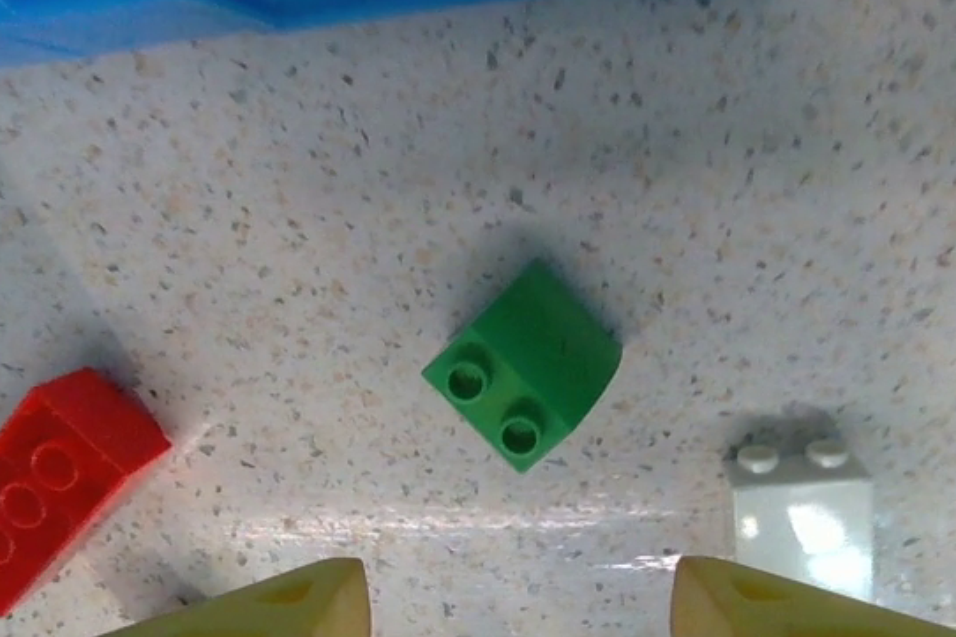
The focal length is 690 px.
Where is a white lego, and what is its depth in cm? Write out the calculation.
Pixel: (801, 507)
Endpoints: (734, 522), (871, 519)
Apparent span = sqrt((871 - 734)^2 + (522 - 519)^2) = 137 px
Physical span ≈ 3.1 cm
Depth = focal length * physical span / apparent span = 690 * 3.1 / 137 = 15.6 cm
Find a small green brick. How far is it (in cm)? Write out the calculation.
Pixel: (528, 369)
Endpoints: (479, 316), (581, 418)
Apparent span = sqrt((581 - 479)^2 + (418 - 316)^2) = 144 px
Physical span ≈ 3.1 cm
Depth = focal length * physical span / apparent span = 690 * 3.1 / 144 = 14.9 cm
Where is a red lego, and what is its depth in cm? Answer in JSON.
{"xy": [69, 449], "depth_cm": 17.1}
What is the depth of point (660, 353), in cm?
17.0
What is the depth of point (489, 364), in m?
0.14
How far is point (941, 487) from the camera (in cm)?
17.0
